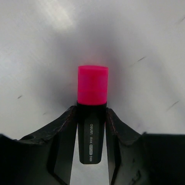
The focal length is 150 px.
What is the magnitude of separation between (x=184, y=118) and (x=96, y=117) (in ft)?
0.377

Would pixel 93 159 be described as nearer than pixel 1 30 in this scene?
Yes

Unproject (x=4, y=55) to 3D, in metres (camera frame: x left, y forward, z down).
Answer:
(0.075, 0.130, -0.031)

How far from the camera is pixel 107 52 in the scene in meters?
0.136

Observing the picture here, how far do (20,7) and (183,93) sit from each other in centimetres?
17.1

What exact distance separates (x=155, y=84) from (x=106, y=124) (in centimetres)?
6.9

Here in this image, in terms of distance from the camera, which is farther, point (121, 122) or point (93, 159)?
point (121, 122)

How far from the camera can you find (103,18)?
12.6 cm

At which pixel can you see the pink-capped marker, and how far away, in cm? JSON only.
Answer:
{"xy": [92, 85], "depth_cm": 12.5}

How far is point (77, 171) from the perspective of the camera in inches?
3.00

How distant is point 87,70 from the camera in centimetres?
12.2

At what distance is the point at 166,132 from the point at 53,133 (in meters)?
0.139

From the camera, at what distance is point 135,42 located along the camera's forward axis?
0.442 ft

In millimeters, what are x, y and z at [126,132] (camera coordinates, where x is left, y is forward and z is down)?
(-20, 86, 23)

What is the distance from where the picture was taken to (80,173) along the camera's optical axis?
89mm

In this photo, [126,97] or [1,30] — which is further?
[126,97]

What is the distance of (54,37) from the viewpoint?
0.128 meters

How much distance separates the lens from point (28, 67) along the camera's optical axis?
135 mm
